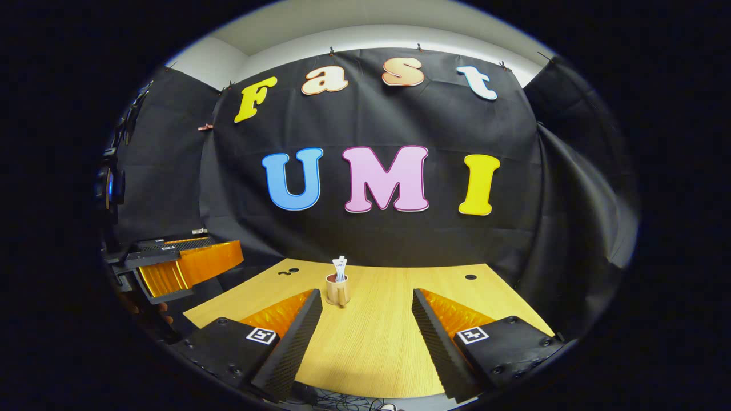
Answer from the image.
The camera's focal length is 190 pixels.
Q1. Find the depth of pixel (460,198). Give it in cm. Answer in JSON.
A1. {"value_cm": 72.3}

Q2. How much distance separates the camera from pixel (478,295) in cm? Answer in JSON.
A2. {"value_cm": 51.2}

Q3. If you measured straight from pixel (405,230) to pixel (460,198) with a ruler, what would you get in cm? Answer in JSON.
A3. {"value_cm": 29.2}

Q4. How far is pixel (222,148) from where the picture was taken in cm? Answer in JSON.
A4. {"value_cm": 75.2}

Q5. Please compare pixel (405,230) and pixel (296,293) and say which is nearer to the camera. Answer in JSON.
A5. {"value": "pixel (296,293)"}

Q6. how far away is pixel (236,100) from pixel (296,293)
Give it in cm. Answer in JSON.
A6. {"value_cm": 119.9}

